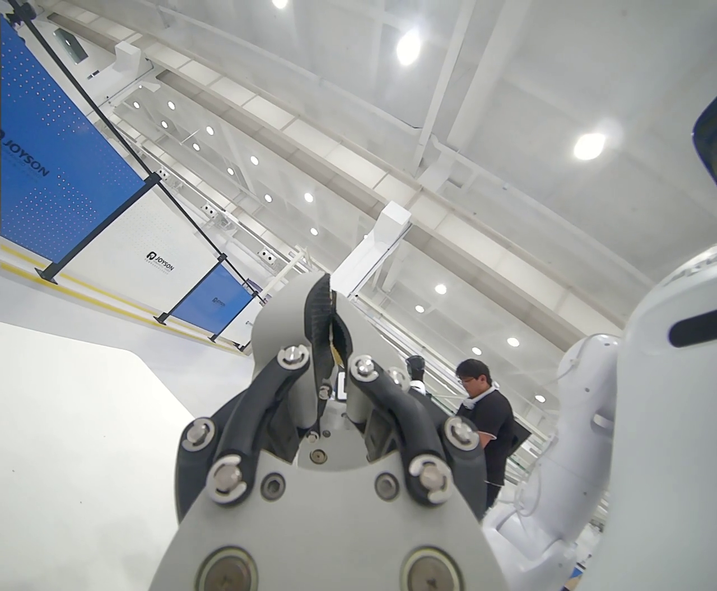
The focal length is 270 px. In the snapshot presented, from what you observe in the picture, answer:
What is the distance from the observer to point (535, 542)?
37.4 centimetres

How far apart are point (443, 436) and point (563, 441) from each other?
19.52 inches

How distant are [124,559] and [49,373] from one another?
0.28 meters

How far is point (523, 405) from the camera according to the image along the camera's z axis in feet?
20.73

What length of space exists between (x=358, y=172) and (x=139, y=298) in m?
4.49

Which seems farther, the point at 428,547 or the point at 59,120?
the point at 59,120

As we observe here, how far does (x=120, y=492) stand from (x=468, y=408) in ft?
5.46

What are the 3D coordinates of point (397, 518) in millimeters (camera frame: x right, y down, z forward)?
(14, 50, 59)

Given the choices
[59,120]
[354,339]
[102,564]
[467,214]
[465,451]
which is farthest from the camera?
[467,214]

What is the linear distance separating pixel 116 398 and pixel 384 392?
0.55 m

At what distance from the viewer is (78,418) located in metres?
0.34

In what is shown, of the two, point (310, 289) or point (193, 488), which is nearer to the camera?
point (193, 488)

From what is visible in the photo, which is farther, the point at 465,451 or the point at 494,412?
the point at 494,412

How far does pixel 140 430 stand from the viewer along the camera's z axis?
1.386 ft

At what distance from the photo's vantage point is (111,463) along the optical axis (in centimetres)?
32.7

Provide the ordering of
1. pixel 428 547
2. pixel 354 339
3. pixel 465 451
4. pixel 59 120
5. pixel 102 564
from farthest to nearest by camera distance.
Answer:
pixel 59 120
pixel 102 564
pixel 354 339
pixel 465 451
pixel 428 547

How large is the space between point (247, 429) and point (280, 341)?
40 mm

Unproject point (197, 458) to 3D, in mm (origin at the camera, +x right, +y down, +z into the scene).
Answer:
(-40, 45, 73)

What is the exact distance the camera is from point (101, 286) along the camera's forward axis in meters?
2.23

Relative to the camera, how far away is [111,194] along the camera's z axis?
1.82 metres

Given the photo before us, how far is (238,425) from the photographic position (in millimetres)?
77

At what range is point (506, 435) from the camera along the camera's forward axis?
139.1 cm

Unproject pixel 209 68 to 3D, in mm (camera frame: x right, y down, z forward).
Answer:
(-2978, -5304, 5820)
